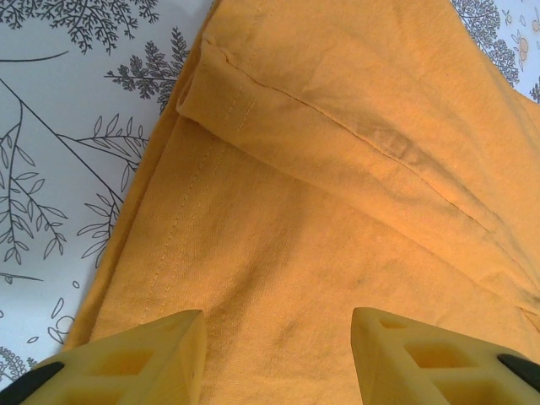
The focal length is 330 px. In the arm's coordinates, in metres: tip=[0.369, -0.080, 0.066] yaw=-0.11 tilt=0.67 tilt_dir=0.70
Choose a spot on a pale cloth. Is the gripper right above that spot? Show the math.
Pale cloth: pixel (59, 126)
Spot straight below the gripper: (222, 288)
Error right in the picture ≈ -0.057 m
Error up in the picture ≈ 0.062 m
Picture right, in the arm's axes = (cos(yaw), sin(yaw)) = (cos(-0.11), sin(-0.11)) = (0.994, -0.110)
Picture up, in the arm's axes = (-sin(yaw), cos(yaw)) = (0.110, 0.994)
Move = error right × picture right + error up × picture up = -0.057 × (0.994, -0.110) + 0.062 × (0.110, 0.994) = (-0.050, 0.068) m
Goal = tip + move = (0.369, -0.080) + (-0.050, 0.068) = (0.319, -0.012) m
Distance to move = √((-0.050)² + 0.068²) = 0.084 m
Lined up (within 0.02 m)? 0.084 ≥ 0.02, so no
